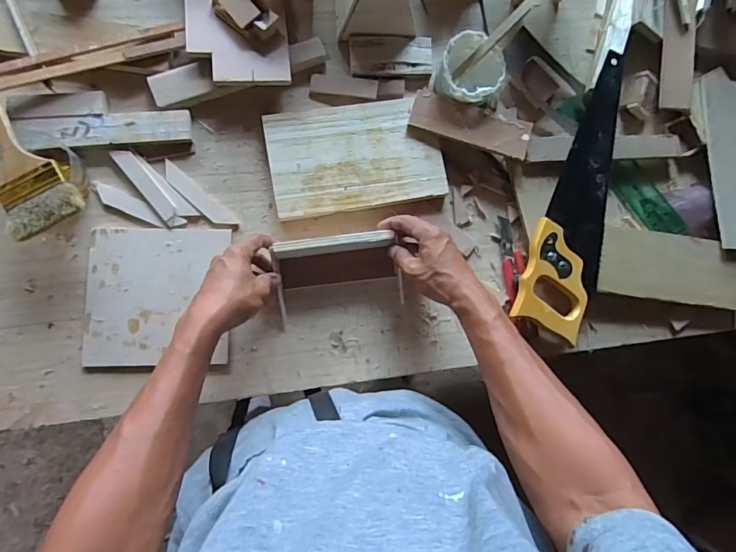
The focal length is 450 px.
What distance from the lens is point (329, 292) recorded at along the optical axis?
1.969ft

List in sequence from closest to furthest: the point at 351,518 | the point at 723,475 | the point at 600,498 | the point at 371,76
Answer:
the point at 351,518 → the point at 600,498 → the point at 371,76 → the point at 723,475

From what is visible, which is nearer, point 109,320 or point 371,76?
point 109,320

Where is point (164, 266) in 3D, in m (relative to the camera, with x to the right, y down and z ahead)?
(-0.262, -0.012, 0.568)

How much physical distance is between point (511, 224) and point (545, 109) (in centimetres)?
18.6

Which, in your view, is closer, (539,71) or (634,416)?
(539,71)

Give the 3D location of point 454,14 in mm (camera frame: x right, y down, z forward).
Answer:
(130, -396, 664)

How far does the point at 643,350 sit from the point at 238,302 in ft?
5.291

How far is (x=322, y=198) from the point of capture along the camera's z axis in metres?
0.589

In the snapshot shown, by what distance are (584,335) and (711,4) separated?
54.3 centimetres

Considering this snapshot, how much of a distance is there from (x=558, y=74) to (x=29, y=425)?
85.3cm

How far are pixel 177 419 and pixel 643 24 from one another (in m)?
0.796

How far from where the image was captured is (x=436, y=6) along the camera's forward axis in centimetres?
65.8

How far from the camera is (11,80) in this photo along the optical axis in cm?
54.5

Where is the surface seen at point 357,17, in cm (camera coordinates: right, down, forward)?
(-1.5, -35.7, 60.5)

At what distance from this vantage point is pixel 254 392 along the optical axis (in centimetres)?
56.8

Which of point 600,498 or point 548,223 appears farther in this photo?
point 548,223

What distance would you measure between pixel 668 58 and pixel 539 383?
0.579 meters

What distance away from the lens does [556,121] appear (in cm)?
65.5

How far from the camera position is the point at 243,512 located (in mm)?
280

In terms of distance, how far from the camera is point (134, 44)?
58.1 cm

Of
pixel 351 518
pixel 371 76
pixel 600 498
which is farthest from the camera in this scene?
pixel 371 76

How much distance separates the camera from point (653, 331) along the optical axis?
2.117 ft
